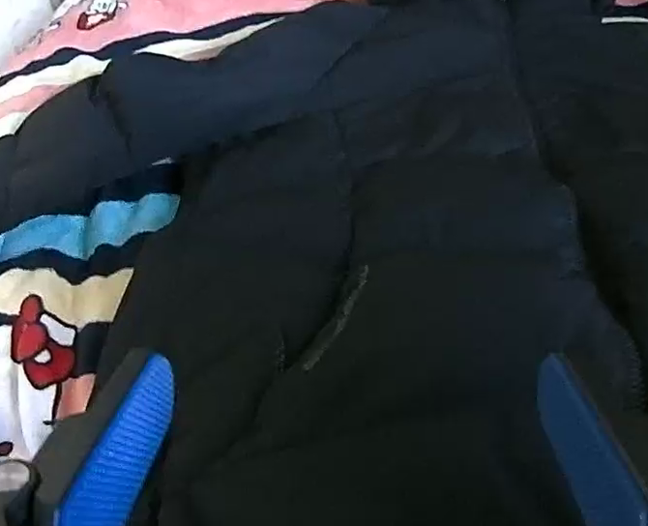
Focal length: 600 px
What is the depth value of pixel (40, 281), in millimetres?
approximately 397 millimetres

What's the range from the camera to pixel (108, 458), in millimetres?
approximately 86 millimetres

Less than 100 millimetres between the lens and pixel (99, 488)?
yes

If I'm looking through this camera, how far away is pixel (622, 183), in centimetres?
approximately 34.7 centimetres

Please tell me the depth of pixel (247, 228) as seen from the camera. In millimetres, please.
approximately 364 millimetres

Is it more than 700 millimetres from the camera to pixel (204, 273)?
no

